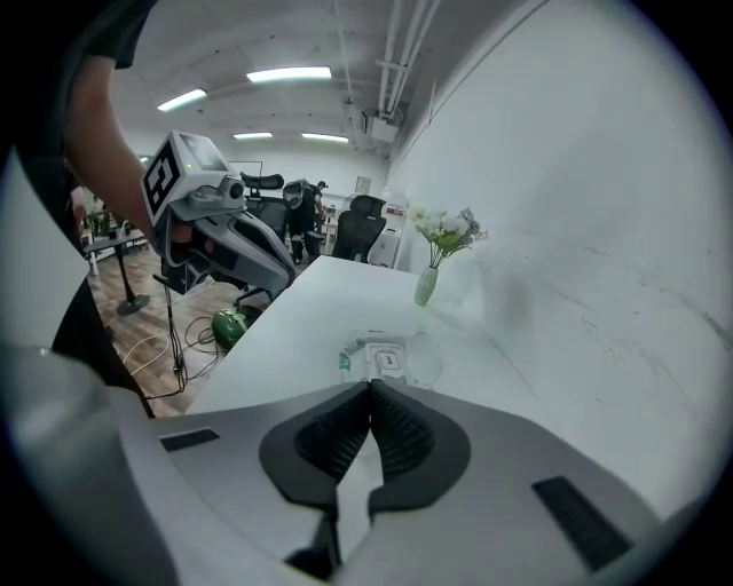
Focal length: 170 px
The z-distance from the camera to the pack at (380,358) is 261 millimeters.
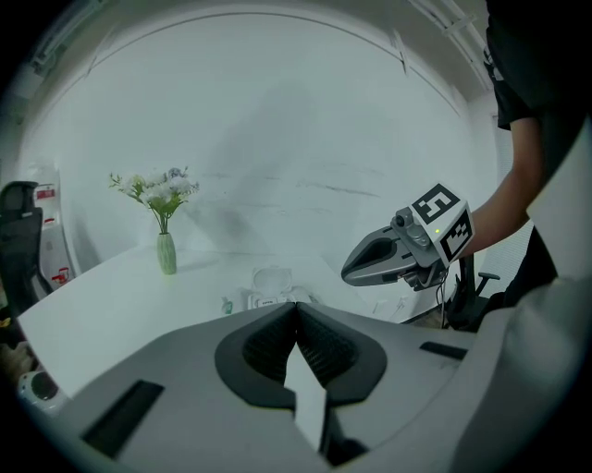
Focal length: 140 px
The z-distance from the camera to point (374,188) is 638 millimeters.
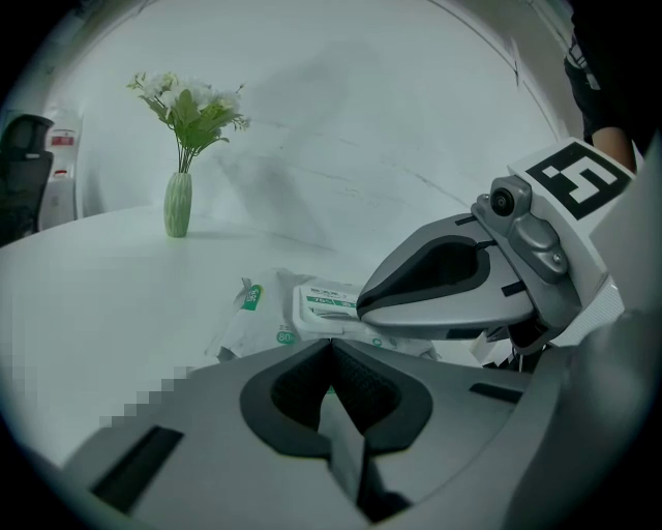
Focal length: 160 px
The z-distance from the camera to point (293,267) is 307 millimeters.
